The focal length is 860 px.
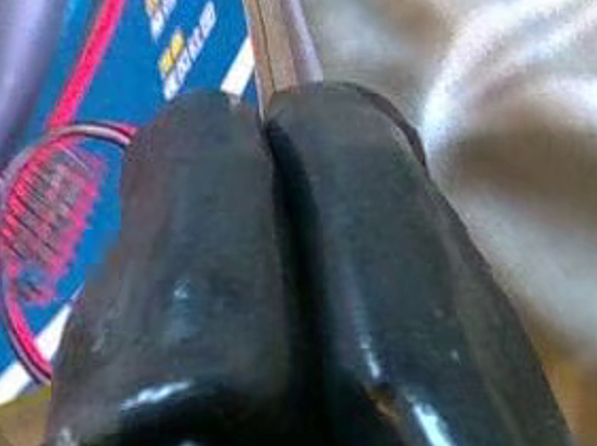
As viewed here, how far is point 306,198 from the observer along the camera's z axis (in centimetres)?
8.3

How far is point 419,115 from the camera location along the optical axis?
106 millimetres

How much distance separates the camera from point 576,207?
0.096 m

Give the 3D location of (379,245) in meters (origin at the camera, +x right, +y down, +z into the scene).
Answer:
(0.007, 0.002, 0.075)

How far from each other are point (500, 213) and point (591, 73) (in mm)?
19

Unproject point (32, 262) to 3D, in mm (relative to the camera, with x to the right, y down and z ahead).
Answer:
(-45, 7, 140)

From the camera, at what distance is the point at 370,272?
70 mm

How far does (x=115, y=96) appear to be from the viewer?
0.425 ft

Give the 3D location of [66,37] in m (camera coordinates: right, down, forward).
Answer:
(-0.039, -0.031, 0.137)

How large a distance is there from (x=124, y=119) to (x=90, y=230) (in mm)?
19

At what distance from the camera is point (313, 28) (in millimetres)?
116

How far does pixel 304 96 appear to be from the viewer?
10.3 centimetres

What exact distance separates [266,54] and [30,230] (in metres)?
0.053

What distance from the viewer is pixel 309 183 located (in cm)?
8.6

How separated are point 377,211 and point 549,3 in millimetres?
36

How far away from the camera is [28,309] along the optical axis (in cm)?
14.0
